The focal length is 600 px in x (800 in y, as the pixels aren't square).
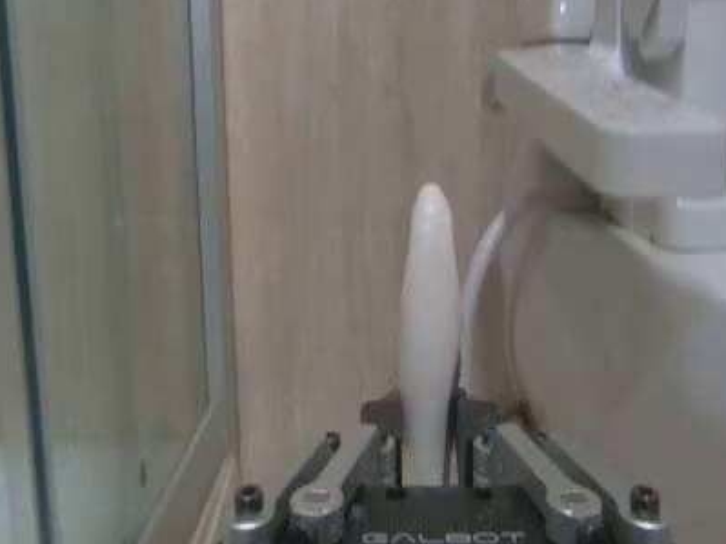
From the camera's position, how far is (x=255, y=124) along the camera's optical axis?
0.80m

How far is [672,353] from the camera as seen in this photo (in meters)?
0.35

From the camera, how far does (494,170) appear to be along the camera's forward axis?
75.5cm

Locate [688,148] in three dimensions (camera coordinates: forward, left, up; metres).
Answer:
(0.257, -0.149, 0.042)

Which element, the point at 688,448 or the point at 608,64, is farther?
the point at 608,64

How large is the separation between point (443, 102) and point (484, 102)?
0.193ft

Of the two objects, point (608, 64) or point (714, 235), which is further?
point (608, 64)

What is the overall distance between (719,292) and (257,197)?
61.1 cm

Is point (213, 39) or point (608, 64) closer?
point (608, 64)

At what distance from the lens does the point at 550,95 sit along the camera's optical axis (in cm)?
34.9

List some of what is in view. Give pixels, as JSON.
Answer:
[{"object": "toilet brush", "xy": [426, 301]}]

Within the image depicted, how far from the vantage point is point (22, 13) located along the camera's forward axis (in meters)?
0.43

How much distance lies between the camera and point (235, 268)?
813mm

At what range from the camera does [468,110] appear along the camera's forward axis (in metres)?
0.75

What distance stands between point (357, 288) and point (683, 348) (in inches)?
19.97

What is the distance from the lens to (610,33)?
0.47 meters

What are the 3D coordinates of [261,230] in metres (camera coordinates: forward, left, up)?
(0.812, 0.137, 0.043)

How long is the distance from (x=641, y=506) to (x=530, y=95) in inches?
12.28
